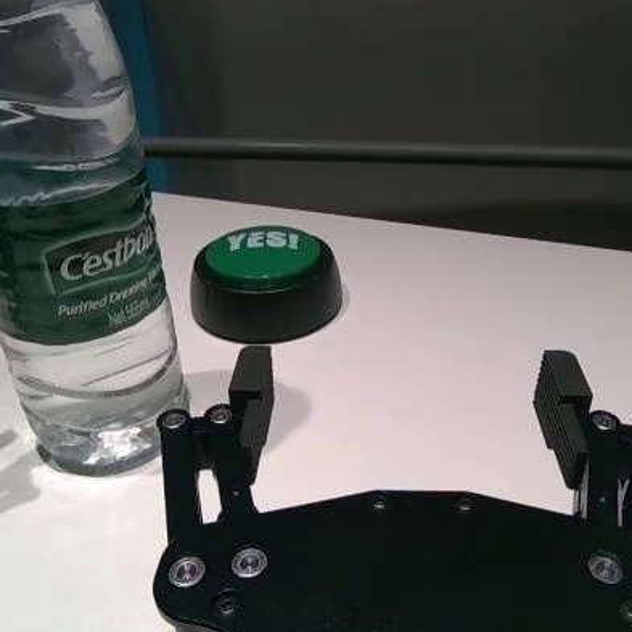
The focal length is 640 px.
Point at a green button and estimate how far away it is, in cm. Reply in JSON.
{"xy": [266, 256], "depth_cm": 34.7}
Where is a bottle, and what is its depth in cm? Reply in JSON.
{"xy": [23, 87], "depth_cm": 17.8}
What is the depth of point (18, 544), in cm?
23.1
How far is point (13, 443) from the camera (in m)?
0.28
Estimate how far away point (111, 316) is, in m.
0.22
